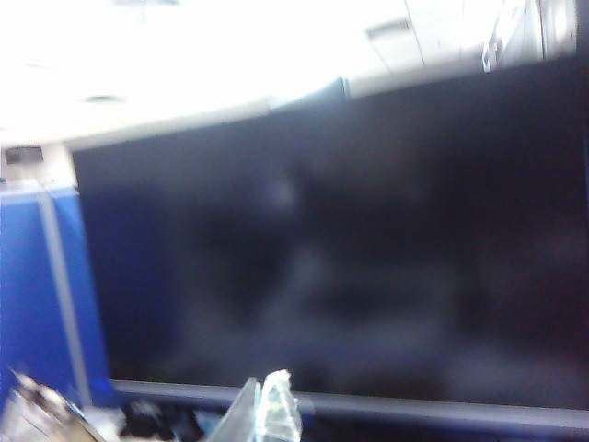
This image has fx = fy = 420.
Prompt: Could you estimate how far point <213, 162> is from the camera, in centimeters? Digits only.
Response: 50.3

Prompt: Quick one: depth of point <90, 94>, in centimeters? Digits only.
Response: 402.0

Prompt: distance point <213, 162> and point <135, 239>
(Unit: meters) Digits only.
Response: 0.164

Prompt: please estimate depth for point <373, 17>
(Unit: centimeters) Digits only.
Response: 368.6

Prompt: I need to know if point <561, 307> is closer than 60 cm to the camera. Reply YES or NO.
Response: YES.

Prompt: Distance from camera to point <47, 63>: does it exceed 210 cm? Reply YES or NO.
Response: YES.

